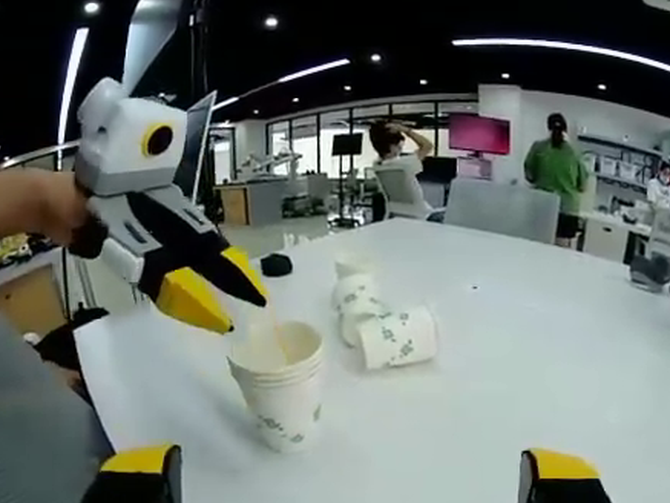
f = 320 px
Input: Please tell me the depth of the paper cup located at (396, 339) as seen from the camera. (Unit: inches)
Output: 13.3 inches
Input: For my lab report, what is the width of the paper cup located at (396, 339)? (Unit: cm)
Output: 5.9 centimetres
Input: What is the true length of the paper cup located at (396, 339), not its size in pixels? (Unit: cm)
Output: 8.3 centimetres
